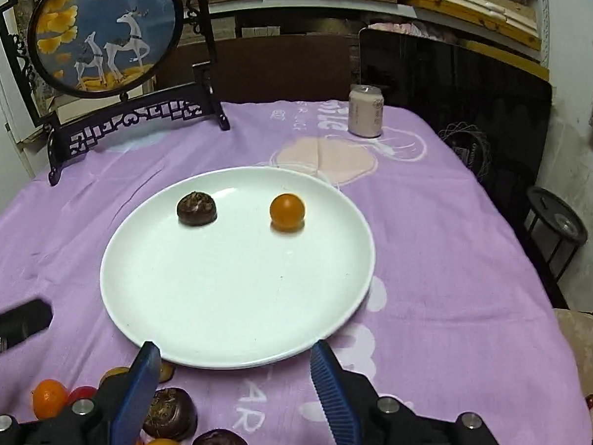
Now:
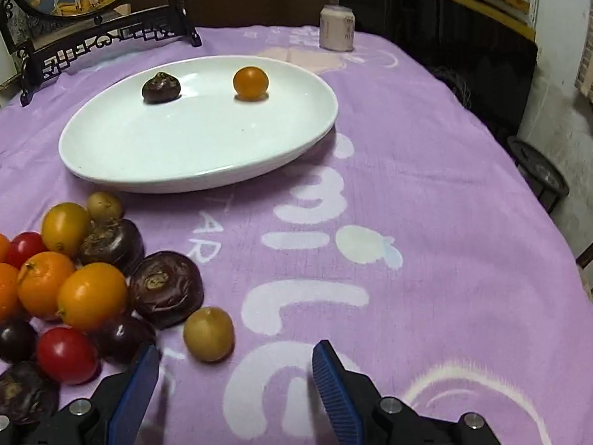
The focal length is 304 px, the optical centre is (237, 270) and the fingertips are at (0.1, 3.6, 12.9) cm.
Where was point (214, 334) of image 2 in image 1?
out of view
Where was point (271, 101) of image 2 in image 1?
[308, 234]
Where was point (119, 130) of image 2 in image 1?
[158, 268]
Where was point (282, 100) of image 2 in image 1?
[319, 237]
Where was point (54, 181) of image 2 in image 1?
[96, 317]
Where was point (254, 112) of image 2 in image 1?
[291, 251]
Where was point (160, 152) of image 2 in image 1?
[201, 302]
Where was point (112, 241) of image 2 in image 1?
[171, 417]
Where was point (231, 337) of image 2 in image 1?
out of view
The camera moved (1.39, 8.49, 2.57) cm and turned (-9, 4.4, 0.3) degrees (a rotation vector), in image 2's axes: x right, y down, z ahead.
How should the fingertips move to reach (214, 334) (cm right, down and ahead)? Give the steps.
In image 1: out of view, so can't triangulate
Depth ≈ 13.2 cm
Right of the camera = (x − centre x) × depth / focal length = (214 − 237) × 13.2 / 304 = -1.0 cm
Down from the camera = (y − centre y) × depth / focal length = (334 − 270) × 13.2 / 304 = 2.8 cm
From the fingertips = (right, down, depth) − fingertips = (-1.0, 2.8, 13.2) − (0.1, 3.6, 12.9) = (-1.1, -0.8, 0.3) cm
Between the fingers? yes
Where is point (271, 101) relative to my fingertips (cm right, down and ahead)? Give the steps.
In image 1: (308, 234)
Lens distortion: too large to triangulate
Depth ≈ 27.7 cm
Right of the camera ≈ 3.5 cm
Down from the camera ≈ -17.4 cm
From the fingertips = (right, down, depth) − fingertips = (3.5, -17.4, 27.7) − (0.1, 3.6, 12.9) = (3.4, -21.0, 14.8) cm
Between the fingers? no
